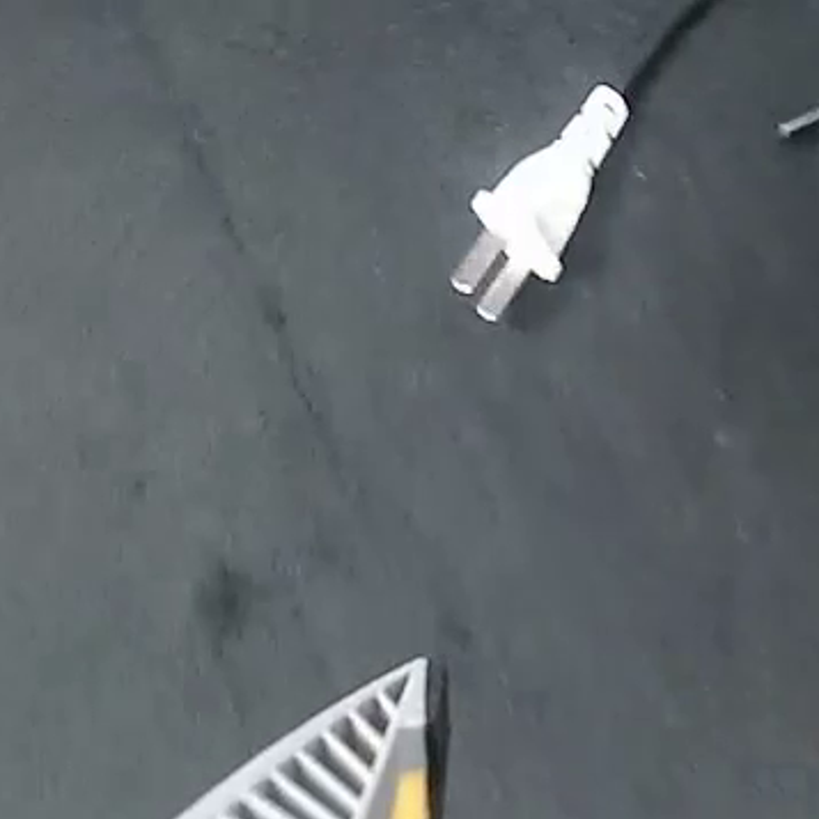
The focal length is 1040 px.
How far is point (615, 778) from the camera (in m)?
0.225
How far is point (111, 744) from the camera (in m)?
0.270
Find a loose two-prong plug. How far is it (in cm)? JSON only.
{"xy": [524, 212], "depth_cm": 21.7}
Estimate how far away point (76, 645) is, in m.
0.274
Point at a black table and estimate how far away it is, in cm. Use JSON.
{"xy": [127, 340], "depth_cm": 26.9}
